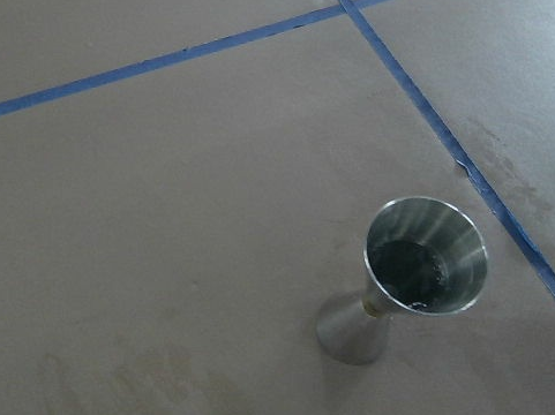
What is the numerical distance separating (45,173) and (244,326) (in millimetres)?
152

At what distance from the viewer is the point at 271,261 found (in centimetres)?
31.7

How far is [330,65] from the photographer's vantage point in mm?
389

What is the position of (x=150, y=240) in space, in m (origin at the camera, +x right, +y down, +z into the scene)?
(-0.074, 0.019, 0.315)

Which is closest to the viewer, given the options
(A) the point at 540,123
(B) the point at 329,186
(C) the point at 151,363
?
(C) the point at 151,363

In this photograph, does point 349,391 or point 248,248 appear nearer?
point 349,391

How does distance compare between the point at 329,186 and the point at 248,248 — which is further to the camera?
the point at 329,186

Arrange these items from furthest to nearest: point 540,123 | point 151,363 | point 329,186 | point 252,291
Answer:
point 540,123 > point 329,186 > point 252,291 > point 151,363

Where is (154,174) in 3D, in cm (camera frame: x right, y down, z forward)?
(-7.7, -2.0, 33.4)

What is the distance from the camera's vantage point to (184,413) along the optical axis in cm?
27.6

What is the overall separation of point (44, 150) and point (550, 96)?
35.9 centimetres

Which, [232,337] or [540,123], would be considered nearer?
[232,337]

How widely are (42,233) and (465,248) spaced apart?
0.757 feet

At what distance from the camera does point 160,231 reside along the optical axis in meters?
0.318

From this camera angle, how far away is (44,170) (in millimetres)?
328

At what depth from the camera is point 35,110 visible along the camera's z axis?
0.346m

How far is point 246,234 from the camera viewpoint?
0.323 metres

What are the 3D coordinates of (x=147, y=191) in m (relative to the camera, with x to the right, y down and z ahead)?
(-0.080, -0.010, 0.329)

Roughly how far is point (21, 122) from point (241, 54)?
6.06 inches

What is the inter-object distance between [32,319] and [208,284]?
0.308ft

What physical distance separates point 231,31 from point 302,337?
22.7 centimetres

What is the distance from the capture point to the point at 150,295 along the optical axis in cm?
30.1

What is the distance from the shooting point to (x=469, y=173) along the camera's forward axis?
14.12 inches
